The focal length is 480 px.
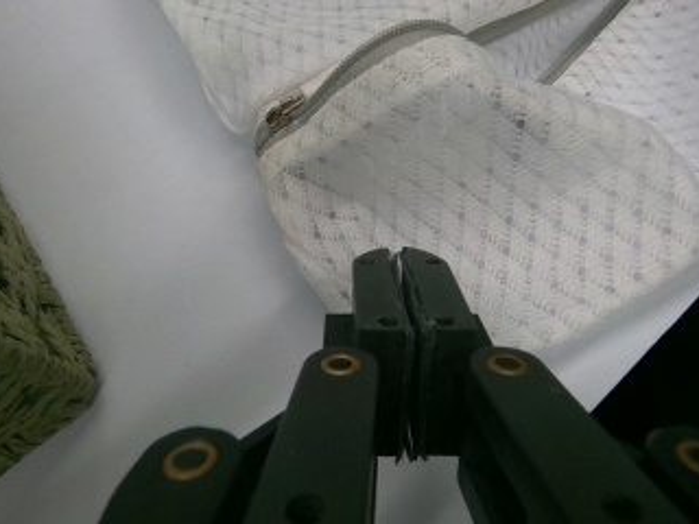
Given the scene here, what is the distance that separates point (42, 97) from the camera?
17.8cm

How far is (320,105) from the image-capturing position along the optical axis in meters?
0.119

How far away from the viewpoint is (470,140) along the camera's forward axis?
0.388ft

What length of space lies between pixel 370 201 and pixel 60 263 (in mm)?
96

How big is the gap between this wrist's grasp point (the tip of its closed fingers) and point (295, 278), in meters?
0.029

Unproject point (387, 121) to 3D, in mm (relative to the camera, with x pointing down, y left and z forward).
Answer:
(-35, -9, 116)

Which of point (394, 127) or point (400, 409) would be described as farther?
point (394, 127)

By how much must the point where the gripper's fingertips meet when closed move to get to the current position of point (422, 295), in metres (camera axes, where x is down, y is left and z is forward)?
(-0.002, -0.003, -0.037)

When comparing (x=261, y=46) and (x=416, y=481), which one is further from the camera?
(x=261, y=46)

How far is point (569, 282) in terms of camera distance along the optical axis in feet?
0.386

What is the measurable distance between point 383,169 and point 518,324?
0.163 feet

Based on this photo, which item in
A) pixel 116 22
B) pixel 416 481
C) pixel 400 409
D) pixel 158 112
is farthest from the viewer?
pixel 116 22

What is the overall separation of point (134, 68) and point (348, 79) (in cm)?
10.7

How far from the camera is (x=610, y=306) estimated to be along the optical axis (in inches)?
4.52

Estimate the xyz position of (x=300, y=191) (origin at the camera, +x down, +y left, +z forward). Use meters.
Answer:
(-0.017, 0.012, 0.115)

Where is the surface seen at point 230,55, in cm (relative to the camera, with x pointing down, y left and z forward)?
(-6.1, 3.5, 14.0)

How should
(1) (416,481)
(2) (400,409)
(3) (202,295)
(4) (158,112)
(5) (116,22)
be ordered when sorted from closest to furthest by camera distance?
1. (2) (400,409)
2. (1) (416,481)
3. (3) (202,295)
4. (4) (158,112)
5. (5) (116,22)

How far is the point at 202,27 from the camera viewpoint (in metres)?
0.144

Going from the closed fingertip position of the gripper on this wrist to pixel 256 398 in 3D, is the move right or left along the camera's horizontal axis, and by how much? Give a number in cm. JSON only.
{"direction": "left", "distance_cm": 3.2}

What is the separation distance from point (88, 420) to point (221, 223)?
6.3 centimetres

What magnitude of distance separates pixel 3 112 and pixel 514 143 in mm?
183

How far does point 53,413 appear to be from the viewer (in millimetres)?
109

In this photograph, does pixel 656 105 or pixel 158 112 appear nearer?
pixel 656 105

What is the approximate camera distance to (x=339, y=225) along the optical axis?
0.376ft

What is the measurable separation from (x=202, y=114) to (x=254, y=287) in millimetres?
72

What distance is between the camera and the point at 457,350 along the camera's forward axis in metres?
0.068

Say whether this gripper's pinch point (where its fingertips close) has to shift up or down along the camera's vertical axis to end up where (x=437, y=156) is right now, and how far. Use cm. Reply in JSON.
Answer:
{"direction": "up", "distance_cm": 3.4}
